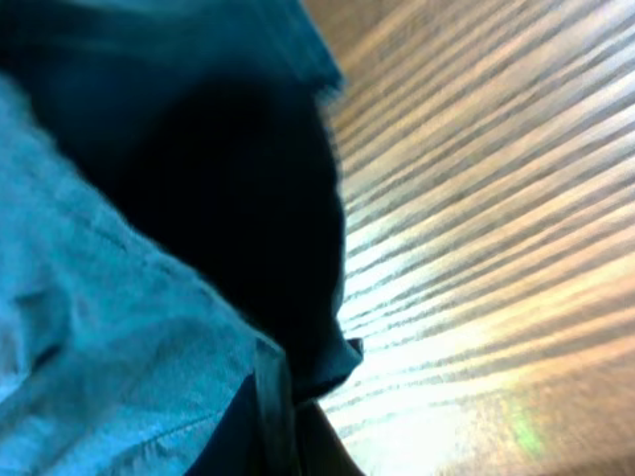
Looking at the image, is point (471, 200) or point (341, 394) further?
point (341, 394)

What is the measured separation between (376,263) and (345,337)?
0.04m

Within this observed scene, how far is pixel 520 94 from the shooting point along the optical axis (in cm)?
12.5

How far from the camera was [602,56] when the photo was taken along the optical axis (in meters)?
0.12

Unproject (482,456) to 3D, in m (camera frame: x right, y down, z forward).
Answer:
(0.078, 0.105, 0.211)

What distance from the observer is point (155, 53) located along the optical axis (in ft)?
0.41

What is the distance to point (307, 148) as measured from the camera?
0.14 meters

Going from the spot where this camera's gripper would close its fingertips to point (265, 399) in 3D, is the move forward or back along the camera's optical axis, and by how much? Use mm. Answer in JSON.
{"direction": "back", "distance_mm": 18}

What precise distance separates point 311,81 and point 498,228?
0.08 metres

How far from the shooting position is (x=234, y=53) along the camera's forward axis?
124mm

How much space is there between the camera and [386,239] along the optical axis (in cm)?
15.6

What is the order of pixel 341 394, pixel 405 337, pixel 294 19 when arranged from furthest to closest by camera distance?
1. pixel 341 394
2. pixel 405 337
3. pixel 294 19

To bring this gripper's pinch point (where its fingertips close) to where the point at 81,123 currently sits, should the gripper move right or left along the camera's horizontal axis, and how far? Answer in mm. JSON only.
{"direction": "left", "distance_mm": 72}

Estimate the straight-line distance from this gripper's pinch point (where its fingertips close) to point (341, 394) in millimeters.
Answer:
118

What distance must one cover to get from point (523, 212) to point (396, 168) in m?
0.04

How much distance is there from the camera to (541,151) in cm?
13.2

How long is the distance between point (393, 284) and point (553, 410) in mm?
92

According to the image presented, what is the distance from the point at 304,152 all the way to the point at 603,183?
90mm

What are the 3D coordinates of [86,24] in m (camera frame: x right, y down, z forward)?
(-0.070, -0.065, 0.124)

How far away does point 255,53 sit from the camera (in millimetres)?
124

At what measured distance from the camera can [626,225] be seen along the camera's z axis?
5.54 inches

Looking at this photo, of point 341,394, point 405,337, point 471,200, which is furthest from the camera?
point 341,394

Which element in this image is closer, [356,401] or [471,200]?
[471,200]

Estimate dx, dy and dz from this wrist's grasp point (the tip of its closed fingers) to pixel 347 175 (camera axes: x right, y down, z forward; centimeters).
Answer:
(1.8, -5.6, 5.1)

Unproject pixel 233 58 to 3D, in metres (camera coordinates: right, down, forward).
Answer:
(-0.025, -0.053, 0.125)

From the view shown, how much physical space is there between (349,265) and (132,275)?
0.08 metres

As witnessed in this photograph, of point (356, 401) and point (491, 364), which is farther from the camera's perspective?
point (356, 401)
